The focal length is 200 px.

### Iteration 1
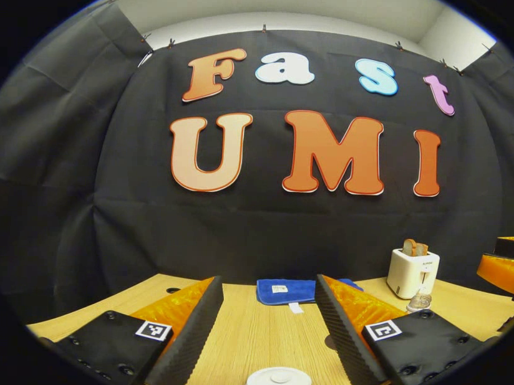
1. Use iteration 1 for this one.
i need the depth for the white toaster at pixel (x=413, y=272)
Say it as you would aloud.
forty centimetres
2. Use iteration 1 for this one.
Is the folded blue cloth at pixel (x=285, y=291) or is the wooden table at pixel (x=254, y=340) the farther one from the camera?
the folded blue cloth

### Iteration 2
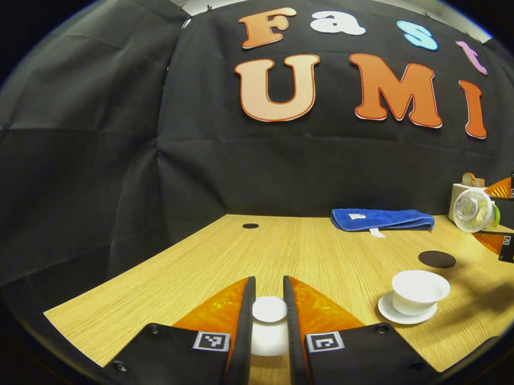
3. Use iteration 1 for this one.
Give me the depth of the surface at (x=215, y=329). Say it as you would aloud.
thirty-six centimetres
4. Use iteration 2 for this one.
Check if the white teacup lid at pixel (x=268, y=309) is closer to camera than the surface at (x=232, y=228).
yes
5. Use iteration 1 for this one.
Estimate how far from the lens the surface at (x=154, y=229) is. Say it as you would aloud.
sixty-six centimetres
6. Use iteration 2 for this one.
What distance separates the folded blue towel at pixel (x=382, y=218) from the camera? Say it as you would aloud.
fifty-six centimetres
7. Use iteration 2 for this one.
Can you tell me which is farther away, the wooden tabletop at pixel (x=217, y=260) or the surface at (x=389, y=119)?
the surface at (x=389, y=119)
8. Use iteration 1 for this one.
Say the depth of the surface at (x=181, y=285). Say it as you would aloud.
sixty centimetres
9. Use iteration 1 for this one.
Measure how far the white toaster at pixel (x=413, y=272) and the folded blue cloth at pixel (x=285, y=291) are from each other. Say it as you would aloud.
forty-one centimetres
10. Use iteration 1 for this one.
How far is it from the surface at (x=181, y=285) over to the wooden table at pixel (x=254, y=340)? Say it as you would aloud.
thirty-eight centimetres
